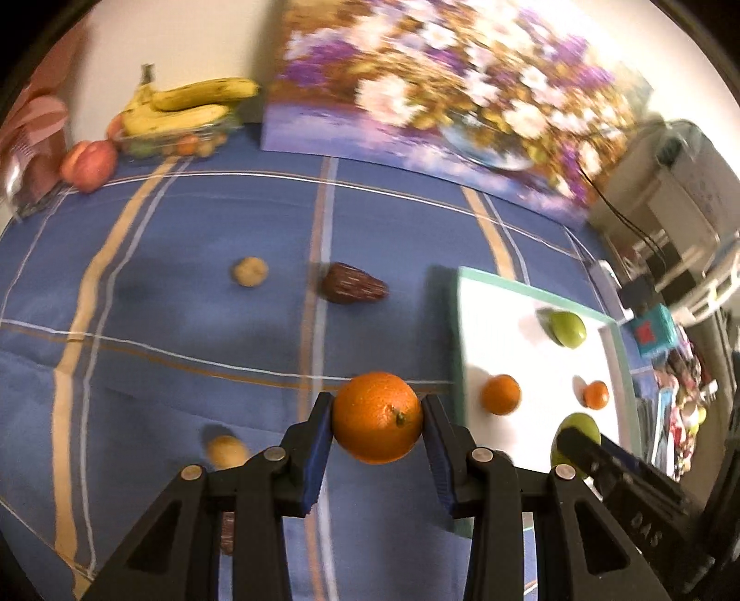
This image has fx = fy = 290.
Quick one: the small tan fruit @ column 249, row 272 nearer the lens than the flower painting @ column 439, row 93? True or false? -> True.
Can you tell me which is farther away, the white tray @ column 494, row 333 or the dark brown fruit @ column 351, row 289? -> The white tray.
which is deeper the spot at pixel column 202, row 321 or the spot at pixel column 433, row 185 -> The spot at pixel column 433, row 185.
What's the z-distance of the spot at pixel column 301, row 459 from the camera, in m? -> 0.073m.
The flower painting @ column 439, row 93 is how far from the small tan fruit @ column 249, row 272, in m? -> 0.318m.
Is it the spot at pixel column 280, row 453 or the spot at pixel column 552, row 332 that's closer to the camera? -> The spot at pixel column 280, row 453.
From where this photo was taken, how far away is the spot at pixel column 575, row 438, in m? -> 0.125m.
